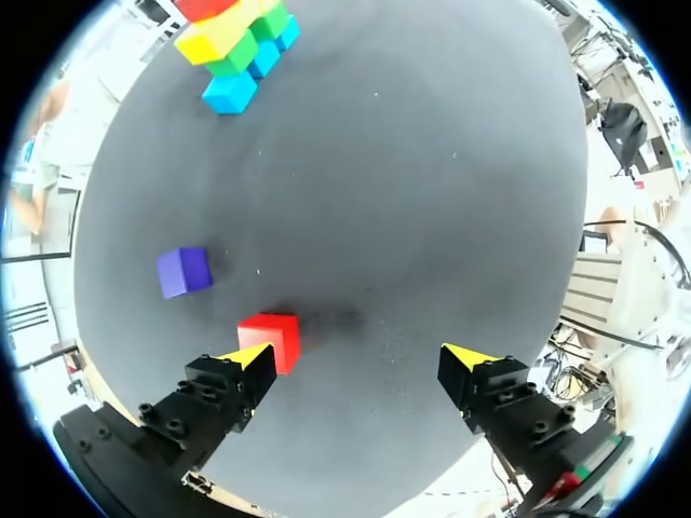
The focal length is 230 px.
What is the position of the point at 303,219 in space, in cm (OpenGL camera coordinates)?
(-3.3, 2.8, -14.2)

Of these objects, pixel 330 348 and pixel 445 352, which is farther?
pixel 330 348

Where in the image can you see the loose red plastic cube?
(271, 338)

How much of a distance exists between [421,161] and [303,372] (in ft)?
0.551

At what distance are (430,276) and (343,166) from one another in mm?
91

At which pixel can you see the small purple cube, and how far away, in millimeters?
(181, 271), 119 millimeters

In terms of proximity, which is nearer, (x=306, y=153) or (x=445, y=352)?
(x=445, y=352)

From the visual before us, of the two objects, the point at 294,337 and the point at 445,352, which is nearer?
the point at 445,352

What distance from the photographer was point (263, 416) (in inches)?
5.93

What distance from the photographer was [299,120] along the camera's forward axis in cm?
13.9

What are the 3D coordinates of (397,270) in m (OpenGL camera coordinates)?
(0.026, -0.004, -0.141)

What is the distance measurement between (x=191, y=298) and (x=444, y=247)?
196 millimetres

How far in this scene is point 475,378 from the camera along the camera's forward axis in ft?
0.220

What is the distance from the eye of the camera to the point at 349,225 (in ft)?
0.462

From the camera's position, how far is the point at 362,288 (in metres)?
0.142

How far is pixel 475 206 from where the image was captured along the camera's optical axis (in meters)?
0.137

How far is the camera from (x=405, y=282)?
0.463 ft

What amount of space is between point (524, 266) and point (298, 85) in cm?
22.5

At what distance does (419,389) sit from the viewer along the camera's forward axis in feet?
0.472
